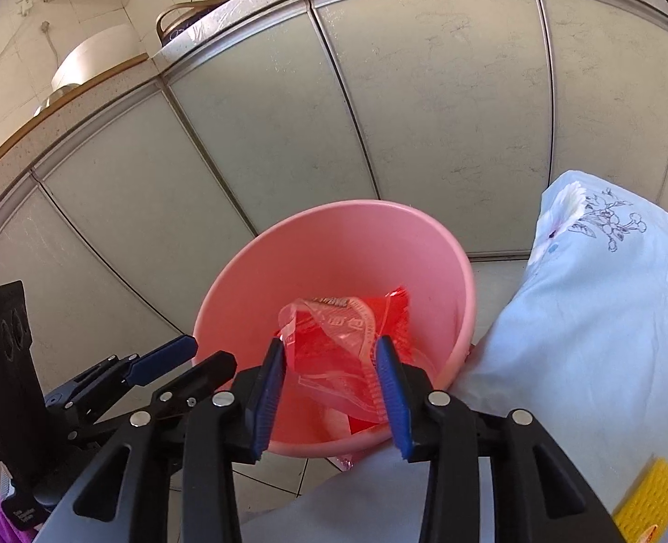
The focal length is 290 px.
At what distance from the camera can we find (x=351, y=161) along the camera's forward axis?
57.4 cm

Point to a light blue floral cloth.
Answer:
(609, 290)

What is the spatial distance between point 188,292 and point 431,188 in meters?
0.584

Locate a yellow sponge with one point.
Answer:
(651, 500)

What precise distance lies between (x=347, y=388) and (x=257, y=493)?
26.40 inches

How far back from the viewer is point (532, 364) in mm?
128

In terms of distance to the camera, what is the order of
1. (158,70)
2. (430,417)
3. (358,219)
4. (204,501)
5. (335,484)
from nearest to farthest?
(204,501)
(430,417)
(335,484)
(358,219)
(158,70)

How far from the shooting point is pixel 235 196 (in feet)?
2.371

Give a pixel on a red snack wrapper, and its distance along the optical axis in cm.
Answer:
[348,336], 14.3 cm

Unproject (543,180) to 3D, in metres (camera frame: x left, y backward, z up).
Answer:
(-0.447, -0.471, 0.193)

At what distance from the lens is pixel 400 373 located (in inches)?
3.66

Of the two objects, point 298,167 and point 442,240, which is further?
point 298,167

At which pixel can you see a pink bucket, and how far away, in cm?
(469, 290), 16.4 cm

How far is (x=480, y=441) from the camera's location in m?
0.064

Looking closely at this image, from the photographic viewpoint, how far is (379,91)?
0.440 metres

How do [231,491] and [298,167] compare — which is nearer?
[231,491]

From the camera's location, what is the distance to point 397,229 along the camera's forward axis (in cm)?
25.1

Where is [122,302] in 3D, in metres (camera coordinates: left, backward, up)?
(0.392, -0.427, -0.059)

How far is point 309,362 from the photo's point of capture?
14.1 centimetres

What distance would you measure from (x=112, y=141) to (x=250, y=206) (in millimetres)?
415

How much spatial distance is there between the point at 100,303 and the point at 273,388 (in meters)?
0.485
